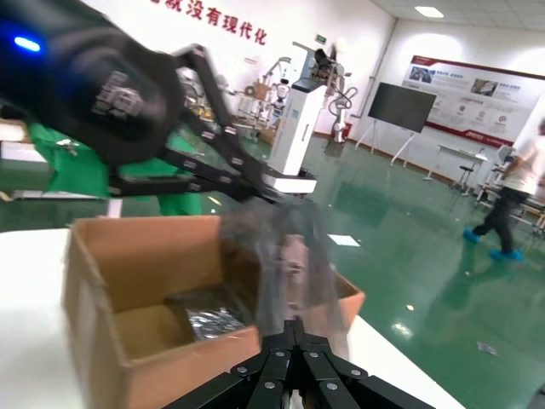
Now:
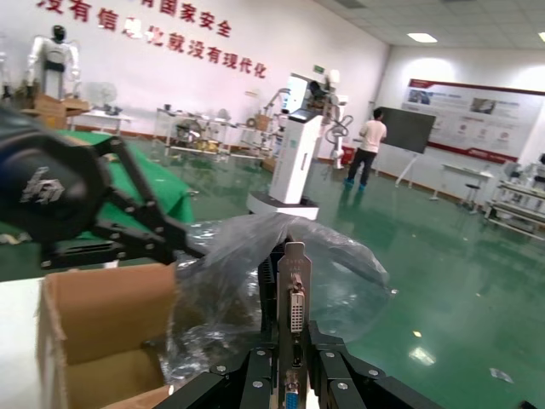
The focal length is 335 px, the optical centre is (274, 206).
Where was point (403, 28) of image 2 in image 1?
[411, 1]
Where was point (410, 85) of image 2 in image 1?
[413, 62]
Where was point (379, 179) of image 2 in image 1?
[374, 156]
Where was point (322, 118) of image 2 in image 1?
[326, 88]
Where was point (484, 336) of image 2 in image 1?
[472, 312]
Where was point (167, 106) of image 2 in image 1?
hidden
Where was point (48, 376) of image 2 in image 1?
[83, 323]
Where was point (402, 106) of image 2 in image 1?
[403, 83]
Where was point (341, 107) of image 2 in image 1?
[346, 78]
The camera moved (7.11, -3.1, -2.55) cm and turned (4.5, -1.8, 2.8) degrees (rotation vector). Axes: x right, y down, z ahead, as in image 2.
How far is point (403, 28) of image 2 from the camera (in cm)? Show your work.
Match in image 1: (411, 1)
Lens distortion: small
With the camera's turn undone = (411, 1) rotated by (-4.5, 1.8, -2.8) degrees = (408, 27)
Parallax in x = 408 - 403 = 5 px, too small to triangulate
Estimated depth ≈ 628.5 cm
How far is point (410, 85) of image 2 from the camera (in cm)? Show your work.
Match in image 1: (413, 62)
Lens distortion: small
With the camera's turn undone = (413, 62) rotated by (-4.5, 1.8, -2.8) degrees = (415, 84)
Parallax in x = 415 - 410 = 5 px, too small to triangulate
Estimated depth ≈ 680.5 cm
